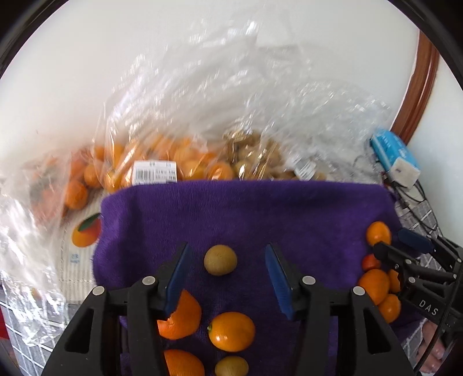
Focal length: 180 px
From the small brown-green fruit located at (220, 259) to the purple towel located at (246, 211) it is 5.8 cm.
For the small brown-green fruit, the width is 2.8 cm.
